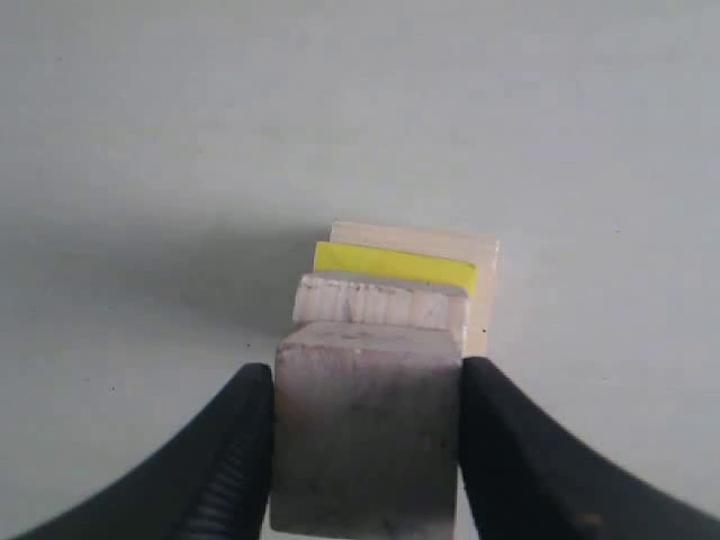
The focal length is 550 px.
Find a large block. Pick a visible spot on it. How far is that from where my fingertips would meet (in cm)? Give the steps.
Where the fingertips would meet: pixel (365, 404), depth ~ 12.0 cm
Large block: pixel (366, 456), depth ~ 10.7 cm
Ahead = object depth - fingertip depth = 10.7 - 12.0 = -1.3 cm
Right of the fingertips ~ 0.0 cm
Down from the fingertips ~ 0.6 cm
Distance = sqrt(ahead**2 + right**2 + down**2) = sqrt((-1.3)**2 + 0.0**2 + 0.6**2) = 1.4 cm
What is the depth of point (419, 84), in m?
0.339
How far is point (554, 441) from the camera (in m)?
0.076
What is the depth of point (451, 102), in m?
0.336
